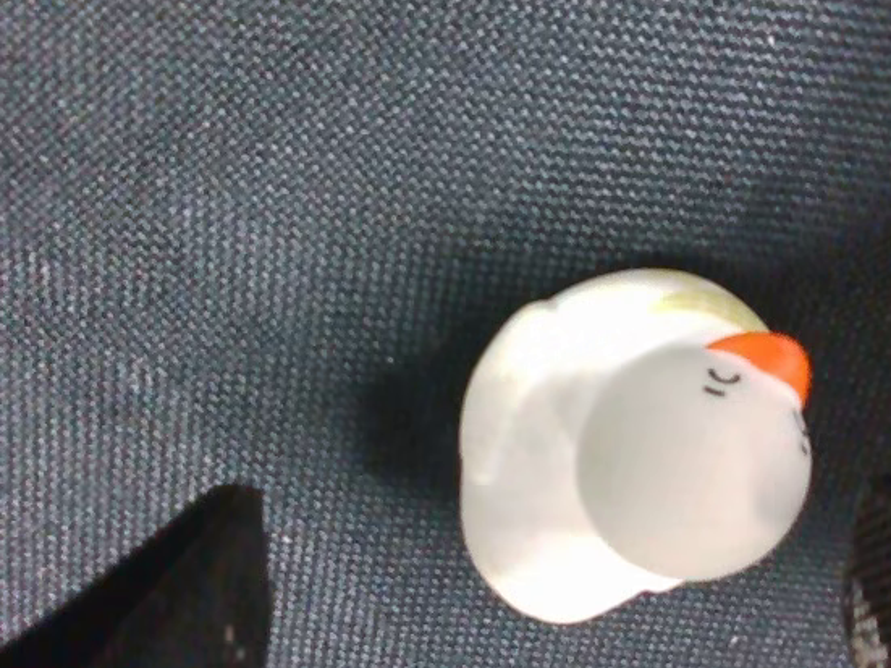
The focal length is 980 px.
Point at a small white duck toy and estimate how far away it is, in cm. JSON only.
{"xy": [631, 458], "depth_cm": 11.2}
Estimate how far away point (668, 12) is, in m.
0.13
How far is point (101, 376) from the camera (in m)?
0.15
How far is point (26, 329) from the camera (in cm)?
14.4
